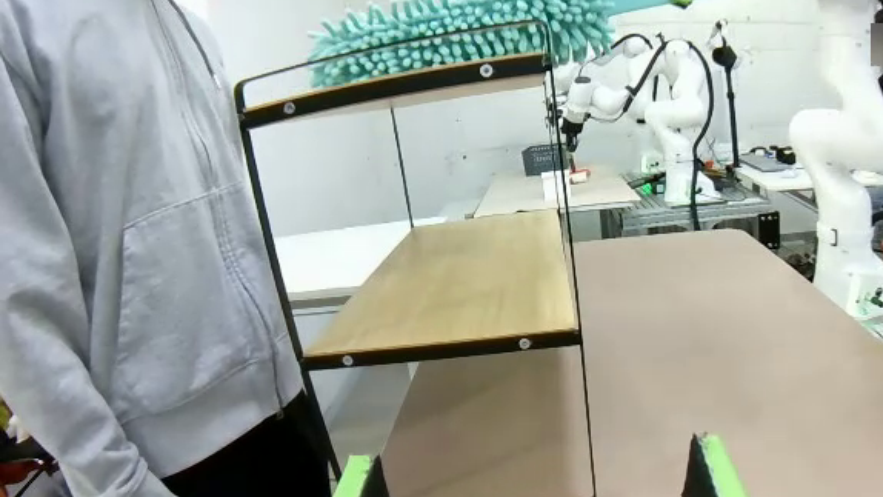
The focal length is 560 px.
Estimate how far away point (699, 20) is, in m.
3.27
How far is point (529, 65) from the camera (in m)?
0.31
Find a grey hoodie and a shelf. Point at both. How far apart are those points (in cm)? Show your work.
Grey hoodie: at (123, 222), depth ≈ 45.7 cm
Shelf: at (445, 283), depth ≈ 49.6 cm
Offset in the image plane ≈ 32.1 cm
Depth offset = 49.6 - 45.7 = 3.9 cm
Distance = √(offset in the image plane² + depth offset²) = √(32.1² + 3.9²) = 32.3 cm
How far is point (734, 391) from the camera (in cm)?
54.7
